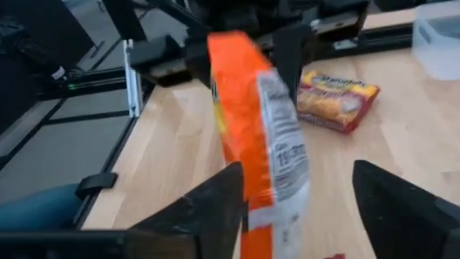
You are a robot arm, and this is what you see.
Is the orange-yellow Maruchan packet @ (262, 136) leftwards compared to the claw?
Yes
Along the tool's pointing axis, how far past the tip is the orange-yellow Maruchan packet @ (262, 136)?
9 millimeters
